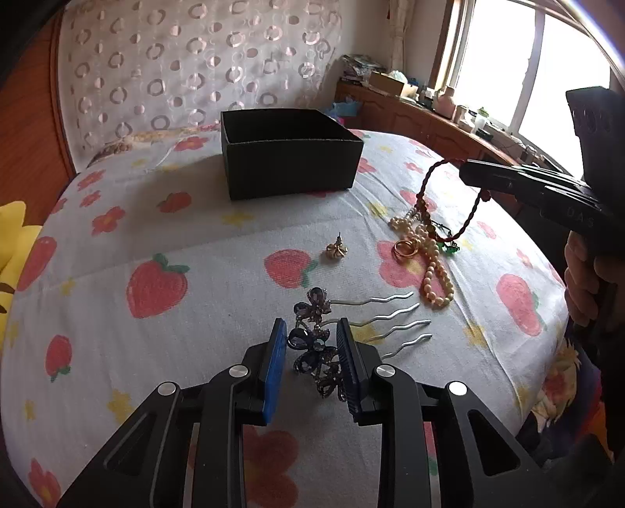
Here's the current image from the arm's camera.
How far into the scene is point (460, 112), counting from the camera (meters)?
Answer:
1.139
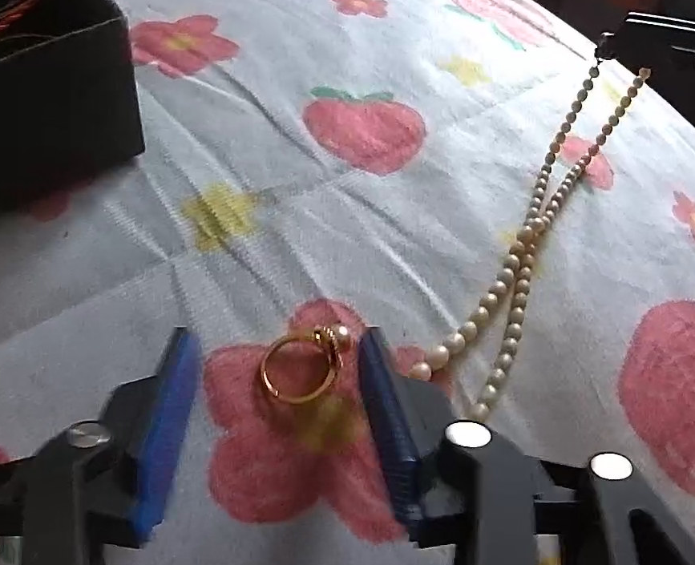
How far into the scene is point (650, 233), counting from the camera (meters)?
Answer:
0.187
